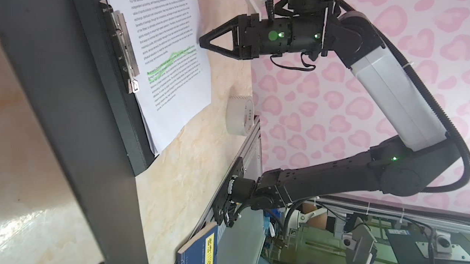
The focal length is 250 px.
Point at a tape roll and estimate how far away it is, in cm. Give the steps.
Location: (240, 105)
Endpoints: (240, 96), (240, 135)
Apparent size = 135 − 96 = 39 px
True size ≈ 9.2 cm
Depth = focal length × true size ÷ apparent size = 250 × 9.2 ÷ 39 = 59.0 cm
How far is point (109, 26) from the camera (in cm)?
28.3
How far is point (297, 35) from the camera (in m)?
0.402
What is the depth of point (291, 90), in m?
0.828
